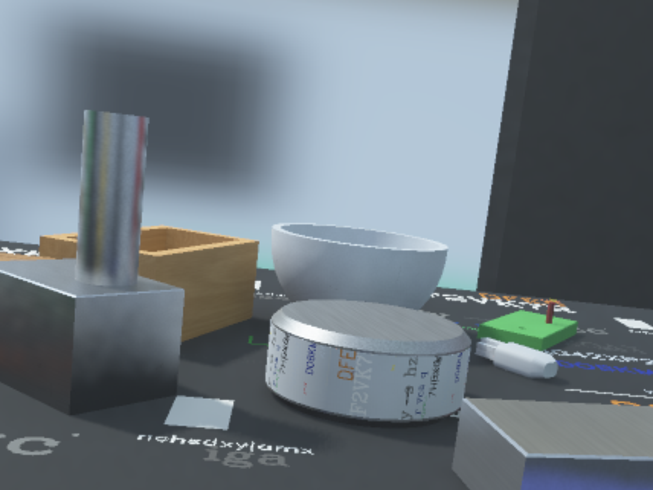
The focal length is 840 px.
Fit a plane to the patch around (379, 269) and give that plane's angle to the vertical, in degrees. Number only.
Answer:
7
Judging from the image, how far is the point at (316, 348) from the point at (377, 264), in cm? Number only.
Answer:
13.0
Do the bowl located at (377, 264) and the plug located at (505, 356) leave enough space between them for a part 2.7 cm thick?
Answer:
yes
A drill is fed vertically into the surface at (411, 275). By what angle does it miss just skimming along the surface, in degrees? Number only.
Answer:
10
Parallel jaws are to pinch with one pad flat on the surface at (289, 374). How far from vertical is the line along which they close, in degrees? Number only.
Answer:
90
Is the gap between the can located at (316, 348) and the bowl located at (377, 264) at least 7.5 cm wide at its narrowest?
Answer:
no
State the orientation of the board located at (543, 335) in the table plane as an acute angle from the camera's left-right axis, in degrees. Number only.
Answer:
59
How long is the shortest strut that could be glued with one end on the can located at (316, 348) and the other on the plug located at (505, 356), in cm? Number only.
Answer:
6.4
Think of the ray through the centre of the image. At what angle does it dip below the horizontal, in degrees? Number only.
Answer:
7
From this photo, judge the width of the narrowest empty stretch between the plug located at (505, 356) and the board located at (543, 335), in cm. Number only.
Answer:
4.5
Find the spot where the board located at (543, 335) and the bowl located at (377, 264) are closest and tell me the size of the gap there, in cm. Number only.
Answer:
3.9
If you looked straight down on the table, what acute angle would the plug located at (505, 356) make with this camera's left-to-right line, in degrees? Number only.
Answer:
52
